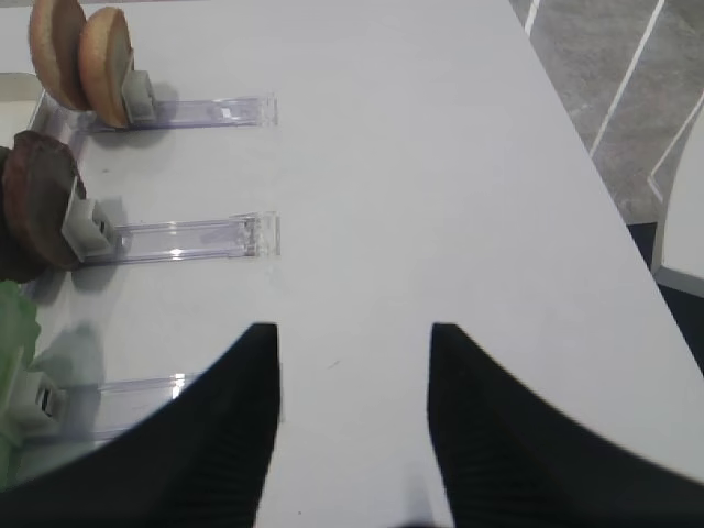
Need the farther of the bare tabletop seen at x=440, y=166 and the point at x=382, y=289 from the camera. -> The bare tabletop seen at x=440, y=166.
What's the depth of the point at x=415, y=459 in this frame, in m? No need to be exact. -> About 0.29 metres.
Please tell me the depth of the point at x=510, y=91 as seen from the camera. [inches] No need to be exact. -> About 20 inches.
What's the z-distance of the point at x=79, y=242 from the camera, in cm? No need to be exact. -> About 33 centimetres.
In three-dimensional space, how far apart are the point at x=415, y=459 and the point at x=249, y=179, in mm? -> About 238 millimetres.
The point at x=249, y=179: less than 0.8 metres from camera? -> Yep.
